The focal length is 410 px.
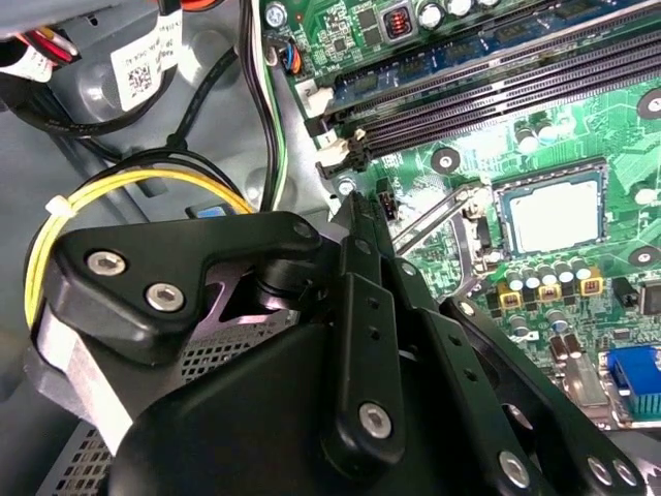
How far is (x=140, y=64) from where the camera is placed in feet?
0.269

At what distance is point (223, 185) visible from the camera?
151 mm

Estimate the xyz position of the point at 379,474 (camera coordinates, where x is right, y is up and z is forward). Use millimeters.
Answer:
(7, -34, 60)

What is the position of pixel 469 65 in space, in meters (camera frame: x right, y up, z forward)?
(0.040, 0.052, 0.117)

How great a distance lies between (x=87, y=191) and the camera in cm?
12.2

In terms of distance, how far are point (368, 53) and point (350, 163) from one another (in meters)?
0.041

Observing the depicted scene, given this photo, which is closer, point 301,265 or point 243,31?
point 301,265

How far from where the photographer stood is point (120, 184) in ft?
0.415

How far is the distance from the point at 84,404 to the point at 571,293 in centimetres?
21.1

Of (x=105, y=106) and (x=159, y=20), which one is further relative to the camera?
(x=105, y=106)

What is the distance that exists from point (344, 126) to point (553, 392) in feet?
0.375

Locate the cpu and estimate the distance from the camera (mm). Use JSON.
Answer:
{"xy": [547, 212], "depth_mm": 171}

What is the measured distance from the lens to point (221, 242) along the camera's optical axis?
93mm

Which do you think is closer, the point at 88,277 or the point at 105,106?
the point at 88,277

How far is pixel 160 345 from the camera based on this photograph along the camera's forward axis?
6.9 cm

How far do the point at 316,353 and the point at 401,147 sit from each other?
107mm

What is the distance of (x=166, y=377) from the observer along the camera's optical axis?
7.0 centimetres

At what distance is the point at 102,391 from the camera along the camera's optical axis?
0.066m
